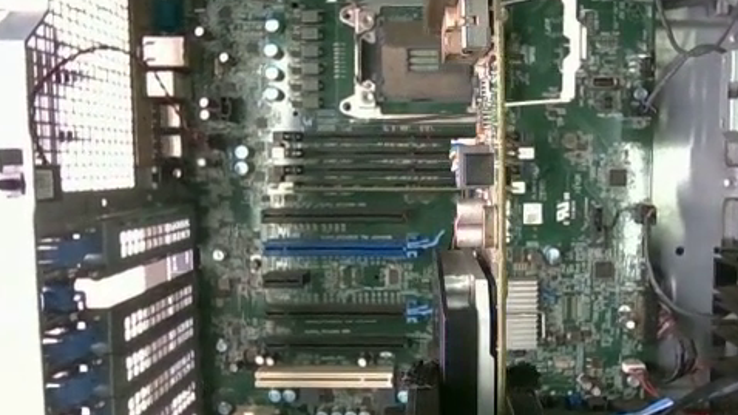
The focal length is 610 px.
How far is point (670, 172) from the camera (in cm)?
39.4
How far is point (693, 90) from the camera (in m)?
0.390
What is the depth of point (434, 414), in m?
0.120
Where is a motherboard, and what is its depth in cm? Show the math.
Position in the image: (348, 159)
Edges: (195, 172), (649, 172)
Size in the image = 649 − 195 = 454 px
Physical size ≈ 28.4 cm
Distance from the camera = focal length × physical size / size in the image = 610 × 28.4 / 454 = 38.2 cm
